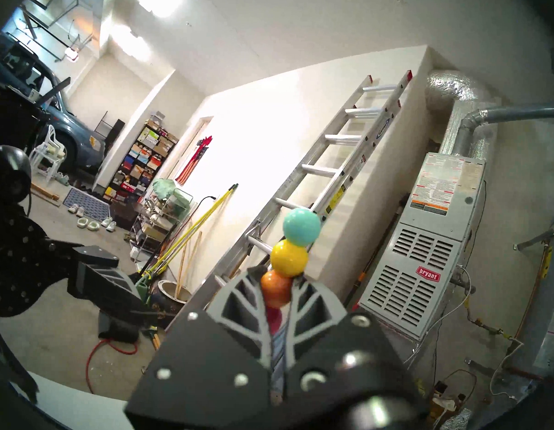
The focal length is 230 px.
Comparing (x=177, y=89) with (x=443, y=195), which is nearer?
(x=443, y=195)

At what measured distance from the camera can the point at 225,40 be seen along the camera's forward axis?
9.606 feet

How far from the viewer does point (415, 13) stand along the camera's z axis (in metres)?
1.413

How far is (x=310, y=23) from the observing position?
6.768 feet

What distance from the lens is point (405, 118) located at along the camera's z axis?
1590 mm

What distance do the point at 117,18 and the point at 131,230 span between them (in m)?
4.321

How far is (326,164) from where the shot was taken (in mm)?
1687

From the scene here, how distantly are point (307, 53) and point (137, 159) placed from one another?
4090 millimetres

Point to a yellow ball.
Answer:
[288, 257]

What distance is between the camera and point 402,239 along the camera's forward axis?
3.867ft

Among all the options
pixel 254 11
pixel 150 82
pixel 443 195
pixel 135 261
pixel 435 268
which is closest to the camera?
pixel 435 268

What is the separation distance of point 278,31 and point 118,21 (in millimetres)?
3946

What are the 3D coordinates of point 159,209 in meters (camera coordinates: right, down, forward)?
(-1.548, -0.072, 2.855)

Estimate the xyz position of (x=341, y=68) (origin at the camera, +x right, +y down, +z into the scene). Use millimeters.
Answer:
(693, -1558, 2216)

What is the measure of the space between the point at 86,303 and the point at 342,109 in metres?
2.477

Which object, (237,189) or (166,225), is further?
(166,225)

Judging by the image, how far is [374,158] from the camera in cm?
148.5

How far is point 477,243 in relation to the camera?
1493 mm
